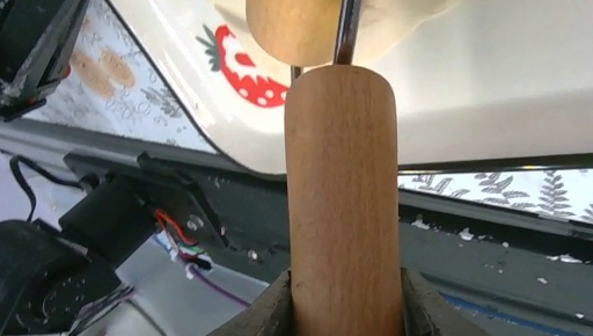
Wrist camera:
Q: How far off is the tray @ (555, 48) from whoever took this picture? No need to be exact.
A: About 0.16 meters.
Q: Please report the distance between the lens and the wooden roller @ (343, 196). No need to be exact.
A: About 0.12 meters.
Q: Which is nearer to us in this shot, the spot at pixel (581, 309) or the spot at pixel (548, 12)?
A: The spot at pixel (548, 12).
